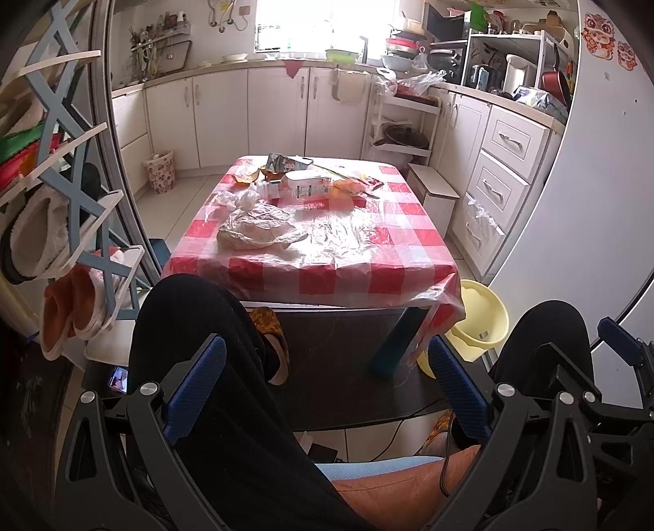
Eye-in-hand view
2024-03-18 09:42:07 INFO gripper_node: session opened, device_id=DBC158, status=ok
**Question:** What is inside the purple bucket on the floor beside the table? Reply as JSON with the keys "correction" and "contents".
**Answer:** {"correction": "The bucket beside the table is yellow, not purple.", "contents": "can't tell for certain"}

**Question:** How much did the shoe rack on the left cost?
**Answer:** The photo can't show what the shoe rack cost.

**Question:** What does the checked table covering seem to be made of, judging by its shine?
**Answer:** Thin plastic or vinyl

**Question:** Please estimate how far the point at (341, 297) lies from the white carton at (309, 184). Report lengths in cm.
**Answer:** 25.7cm

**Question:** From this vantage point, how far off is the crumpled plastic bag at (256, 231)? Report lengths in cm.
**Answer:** 41.3cm

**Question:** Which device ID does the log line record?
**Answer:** DBC158

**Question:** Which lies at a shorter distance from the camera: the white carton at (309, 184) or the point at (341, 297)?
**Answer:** the point at (341, 297)

